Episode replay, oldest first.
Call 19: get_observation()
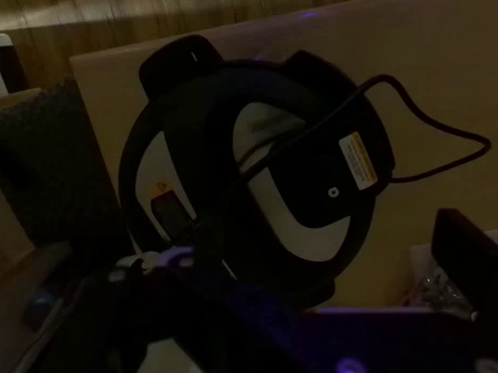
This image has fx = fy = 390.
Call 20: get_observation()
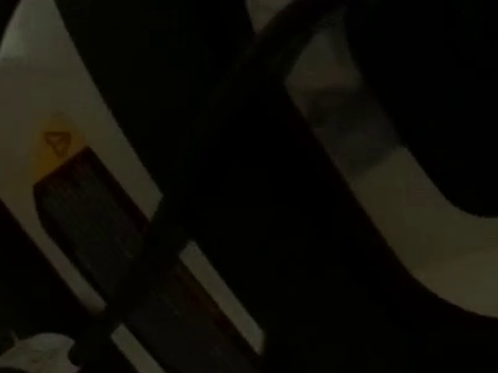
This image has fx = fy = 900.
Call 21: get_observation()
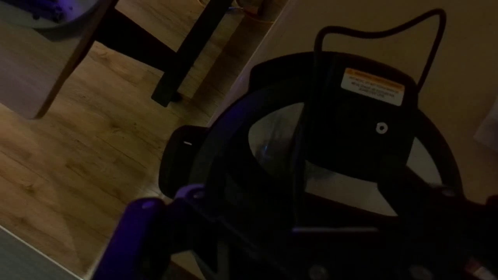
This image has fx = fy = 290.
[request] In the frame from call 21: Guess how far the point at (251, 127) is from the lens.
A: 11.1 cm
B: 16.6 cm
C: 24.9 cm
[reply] C: 24.9 cm
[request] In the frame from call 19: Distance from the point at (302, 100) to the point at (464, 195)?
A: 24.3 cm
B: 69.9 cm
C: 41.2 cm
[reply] C: 41.2 cm
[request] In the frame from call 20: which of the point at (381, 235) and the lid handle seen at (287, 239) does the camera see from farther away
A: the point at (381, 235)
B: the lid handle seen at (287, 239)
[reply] A: the point at (381, 235)
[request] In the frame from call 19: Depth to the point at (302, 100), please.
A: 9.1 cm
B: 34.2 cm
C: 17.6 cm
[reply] B: 34.2 cm
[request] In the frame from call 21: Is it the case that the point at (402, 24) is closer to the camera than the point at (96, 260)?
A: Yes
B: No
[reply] A: Yes
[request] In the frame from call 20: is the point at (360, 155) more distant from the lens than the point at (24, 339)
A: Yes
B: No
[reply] B: No
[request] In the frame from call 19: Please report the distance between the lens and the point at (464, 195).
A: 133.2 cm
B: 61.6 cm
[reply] B: 61.6 cm
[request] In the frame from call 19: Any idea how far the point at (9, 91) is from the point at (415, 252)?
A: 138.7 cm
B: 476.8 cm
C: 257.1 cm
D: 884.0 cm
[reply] A: 138.7 cm
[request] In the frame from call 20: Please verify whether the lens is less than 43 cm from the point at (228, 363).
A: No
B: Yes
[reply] B: Yes
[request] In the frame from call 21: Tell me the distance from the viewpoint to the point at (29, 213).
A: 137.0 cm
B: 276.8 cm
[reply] A: 137.0 cm
